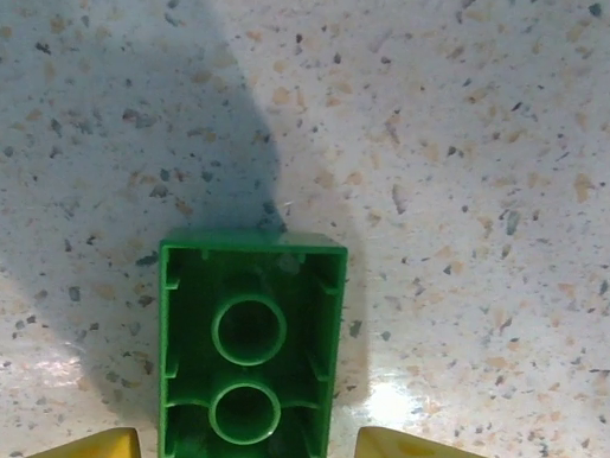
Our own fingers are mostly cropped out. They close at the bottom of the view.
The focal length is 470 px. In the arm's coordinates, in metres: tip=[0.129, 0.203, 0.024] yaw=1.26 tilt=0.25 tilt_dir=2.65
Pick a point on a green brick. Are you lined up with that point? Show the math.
Green brick: pixel (249, 395)
Spot straight below the gripper: (247, 452)
Offset right in the image: about 0.000 m
Offset up in the image: about 0.012 m
Image right, in the arm's axes = (cos(yaw), sin(yaw)) = (cos(1.26), sin(1.26)) = (0.306, 0.952)
Image up, in the arm's axes = (-sin(yaw), cos(yaw)) = (-0.952, 0.306)
Move = offset right * image right + offset up * image up = 0.000 * (0.306, 0.952) + 0.012 * (-0.952, 0.306) = (-0.011, 0.004) m
Goal = tip + move = (0.129, 0.203) + (-0.011, 0.004) = (0.118, 0.207) m
Distance to move = sqrt((-0.011)^2 + 0.004^2) = 0.012 m
Lined up (within 0.02 m)? 0.012 < 0.02, so yes
